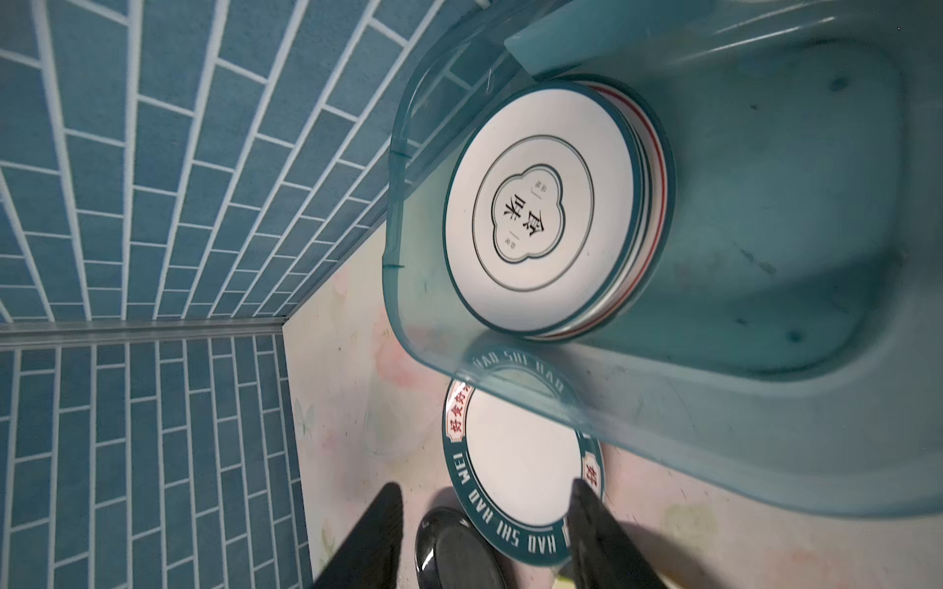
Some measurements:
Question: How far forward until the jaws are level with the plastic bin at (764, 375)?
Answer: about 9.9 centimetres

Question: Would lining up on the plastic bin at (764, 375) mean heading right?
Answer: yes

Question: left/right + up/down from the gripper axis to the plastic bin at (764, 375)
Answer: right: 17.6 centimetres, down: 3.7 centimetres

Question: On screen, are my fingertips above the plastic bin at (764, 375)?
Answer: no

